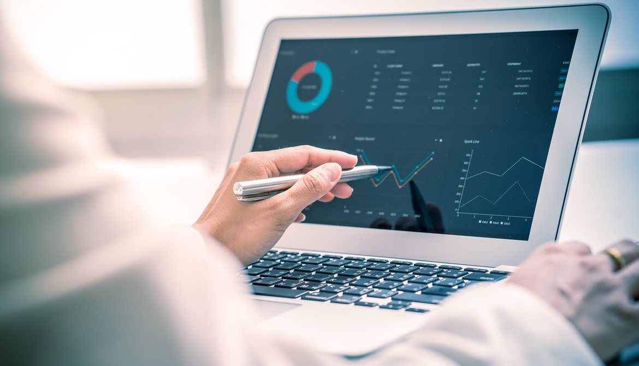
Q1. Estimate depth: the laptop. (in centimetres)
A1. around 77.2 cm

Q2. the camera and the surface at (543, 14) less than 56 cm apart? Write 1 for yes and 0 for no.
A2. 0

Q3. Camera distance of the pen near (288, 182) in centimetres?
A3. around 71.8 cm

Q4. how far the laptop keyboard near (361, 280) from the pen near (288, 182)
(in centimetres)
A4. around 10.9 cm

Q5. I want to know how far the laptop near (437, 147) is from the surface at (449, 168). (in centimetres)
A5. around 2.5 cm

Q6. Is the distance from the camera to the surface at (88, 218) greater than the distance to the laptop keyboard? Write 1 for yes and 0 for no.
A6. 0

